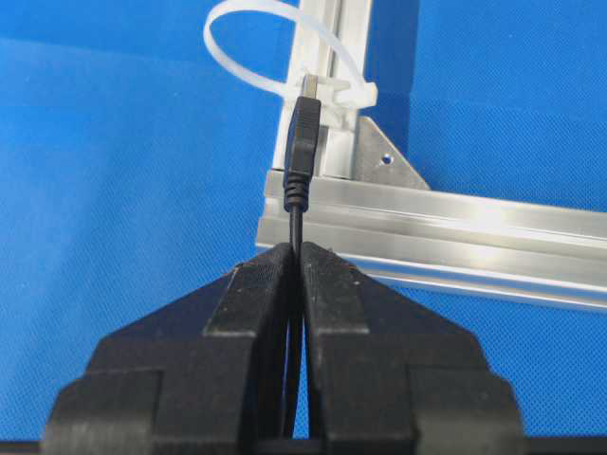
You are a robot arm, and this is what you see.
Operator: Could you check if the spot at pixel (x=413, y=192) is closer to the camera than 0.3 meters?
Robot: Yep.
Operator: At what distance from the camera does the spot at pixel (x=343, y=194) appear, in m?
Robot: Roughly 0.224 meters.
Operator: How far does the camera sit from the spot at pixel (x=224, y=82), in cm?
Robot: Roughly 27.4 centimeters.
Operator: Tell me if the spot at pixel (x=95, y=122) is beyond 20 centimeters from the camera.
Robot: Yep.
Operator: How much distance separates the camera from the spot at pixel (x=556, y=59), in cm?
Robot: Roughly 27.8 centimeters.
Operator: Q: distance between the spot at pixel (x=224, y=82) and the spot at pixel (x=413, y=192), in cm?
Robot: Roughly 10.3 centimeters.
